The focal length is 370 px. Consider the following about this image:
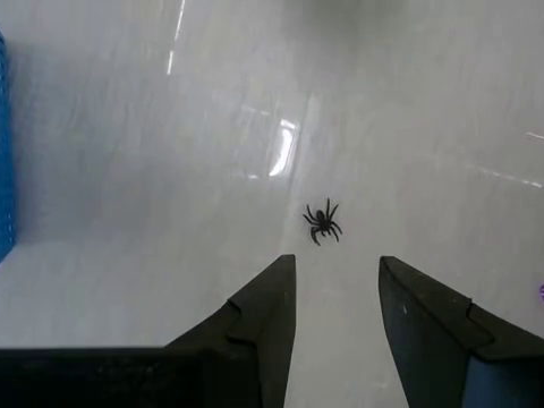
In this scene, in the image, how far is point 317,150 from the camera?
0.878 ft

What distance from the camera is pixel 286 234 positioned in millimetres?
268

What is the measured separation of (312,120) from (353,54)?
0.059m

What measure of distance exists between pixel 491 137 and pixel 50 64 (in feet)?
1.068

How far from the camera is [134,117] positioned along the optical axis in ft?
0.802

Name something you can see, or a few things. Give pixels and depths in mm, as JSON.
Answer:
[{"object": "spider", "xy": [323, 221], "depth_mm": 271}]

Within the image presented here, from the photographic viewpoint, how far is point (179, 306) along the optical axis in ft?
0.846

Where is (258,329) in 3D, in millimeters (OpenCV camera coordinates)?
(-2, 22, 64)

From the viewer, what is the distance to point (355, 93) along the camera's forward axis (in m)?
0.270

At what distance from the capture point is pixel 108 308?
0.820ft

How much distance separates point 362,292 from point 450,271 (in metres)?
0.082

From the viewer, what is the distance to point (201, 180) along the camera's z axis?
10.02 inches

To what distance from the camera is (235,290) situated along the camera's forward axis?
0.866 ft

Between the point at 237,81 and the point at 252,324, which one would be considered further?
the point at 237,81

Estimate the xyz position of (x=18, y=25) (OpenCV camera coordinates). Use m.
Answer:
(-0.148, -0.105, 0.230)

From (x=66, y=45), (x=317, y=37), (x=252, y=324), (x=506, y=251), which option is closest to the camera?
(x=252, y=324)

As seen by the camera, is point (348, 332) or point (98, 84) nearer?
point (98, 84)

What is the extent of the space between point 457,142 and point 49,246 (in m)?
0.304
